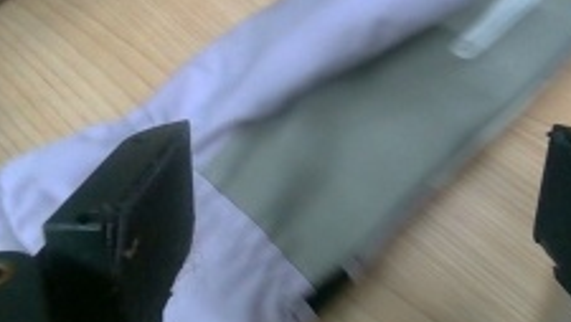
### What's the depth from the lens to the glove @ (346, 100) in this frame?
0.193 m

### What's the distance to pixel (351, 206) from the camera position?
0.178 m

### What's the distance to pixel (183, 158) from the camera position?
0.097 m

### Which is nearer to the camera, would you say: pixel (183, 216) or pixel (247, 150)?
Pixel (183, 216)

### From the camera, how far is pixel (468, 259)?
0.191 m

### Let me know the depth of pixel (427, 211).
0.200 m

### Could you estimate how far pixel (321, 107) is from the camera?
0.192 m

